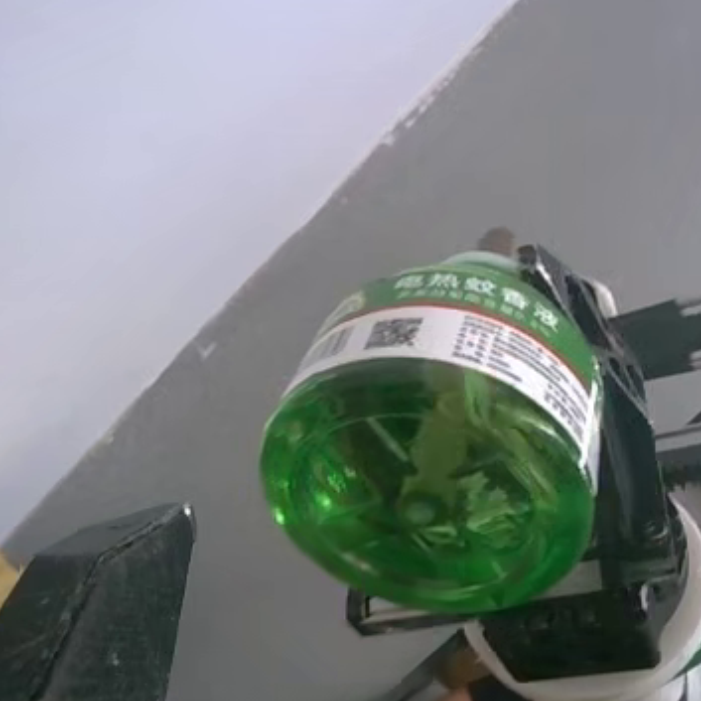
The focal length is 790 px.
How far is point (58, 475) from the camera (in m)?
0.713
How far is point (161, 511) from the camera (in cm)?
10.0
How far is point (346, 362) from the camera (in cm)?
11.8
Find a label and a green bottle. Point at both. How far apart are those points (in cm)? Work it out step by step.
Label: at (469, 316), depth ≈ 12.3 cm
Green bottle: at (429, 455), depth ≈ 12.4 cm
Difference across the image ≈ 2.3 cm
Depth difference = 12.4 - 12.3 = 0.1 cm
Straight-line distance = √(difference across the image² + depth difference²) = √(2.3² + 0.1²) = 2.3 cm
